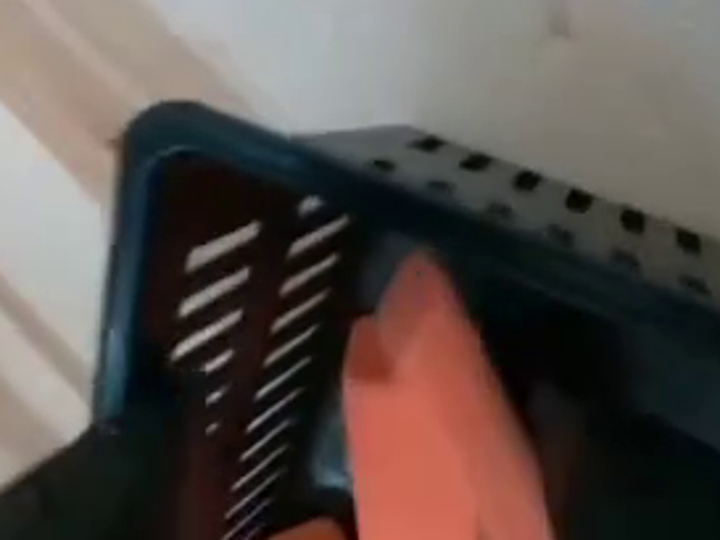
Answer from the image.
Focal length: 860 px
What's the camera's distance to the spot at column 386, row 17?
12.5 cm

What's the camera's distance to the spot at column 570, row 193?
11.8 cm

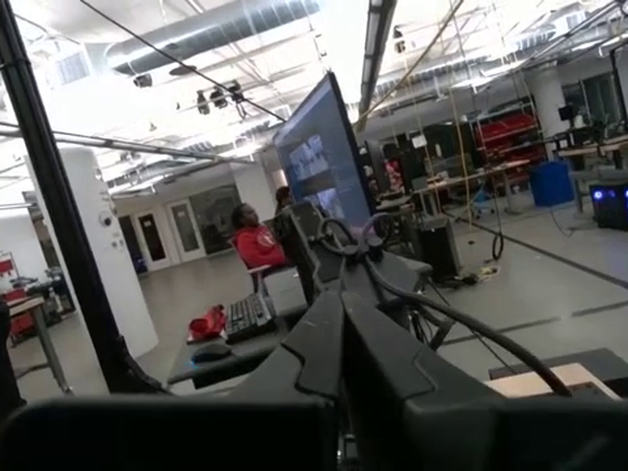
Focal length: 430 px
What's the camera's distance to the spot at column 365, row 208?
101.9 cm

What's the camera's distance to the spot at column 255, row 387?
6.0 cm

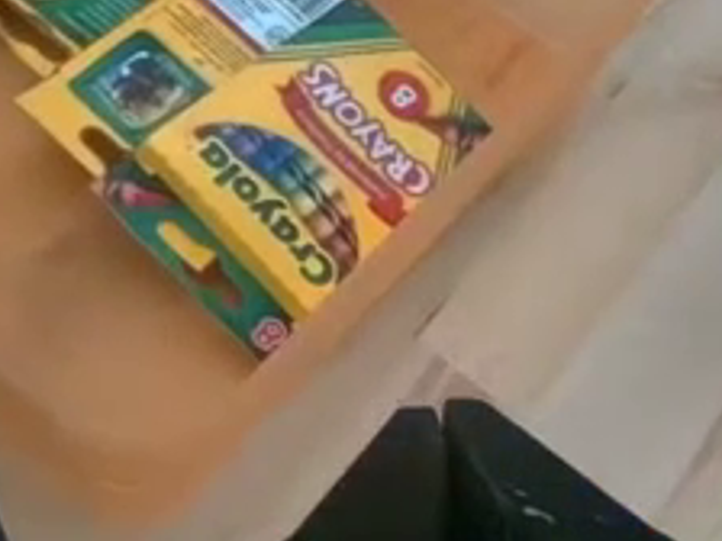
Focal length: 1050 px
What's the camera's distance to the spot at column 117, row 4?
33.5 cm

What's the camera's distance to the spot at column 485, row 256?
32.3 cm

